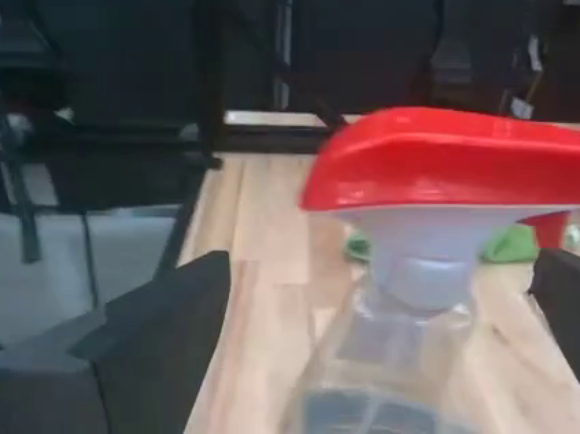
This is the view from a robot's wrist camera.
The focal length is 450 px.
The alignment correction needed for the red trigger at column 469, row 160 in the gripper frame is 2.3 cm right and 2.3 cm up.
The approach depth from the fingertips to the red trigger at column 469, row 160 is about 1.5 cm.
